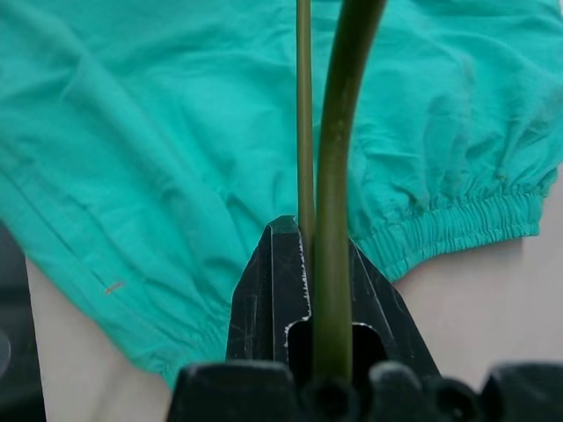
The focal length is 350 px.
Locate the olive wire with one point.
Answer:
[338,177]

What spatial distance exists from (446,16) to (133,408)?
288 millimetres

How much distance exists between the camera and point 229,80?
0.200 meters

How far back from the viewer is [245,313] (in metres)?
0.064

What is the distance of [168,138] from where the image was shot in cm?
18.1

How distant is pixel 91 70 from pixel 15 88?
0.044 meters

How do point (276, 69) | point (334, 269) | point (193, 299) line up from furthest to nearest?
1. point (276, 69)
2. point (193, 299)
3. point (334, 269)

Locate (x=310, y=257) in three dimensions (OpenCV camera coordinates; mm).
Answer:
(6, 10, 73)

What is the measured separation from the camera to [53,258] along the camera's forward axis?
15.6 centimetres

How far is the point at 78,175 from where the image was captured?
0.174 meters

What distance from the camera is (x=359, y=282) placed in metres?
0.067

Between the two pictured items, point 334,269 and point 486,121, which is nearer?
point 334,269

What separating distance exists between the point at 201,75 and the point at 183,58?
17mm

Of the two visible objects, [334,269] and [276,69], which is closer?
[334,269]

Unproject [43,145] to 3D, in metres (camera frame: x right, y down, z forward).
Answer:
(-0.121, -0.034, 0.177)

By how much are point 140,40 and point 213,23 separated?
4.5cm

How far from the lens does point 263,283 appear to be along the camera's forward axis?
0.224 feet

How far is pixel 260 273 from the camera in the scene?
71 mm
